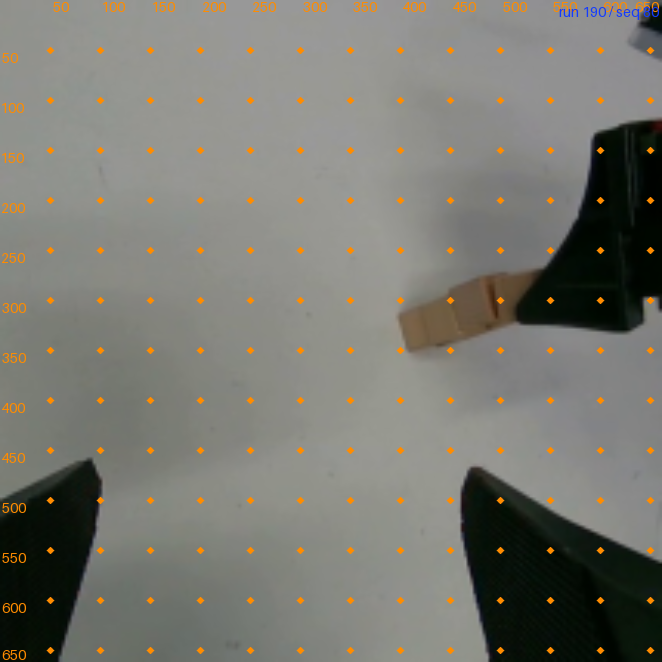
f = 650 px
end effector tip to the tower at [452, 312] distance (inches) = 12.8
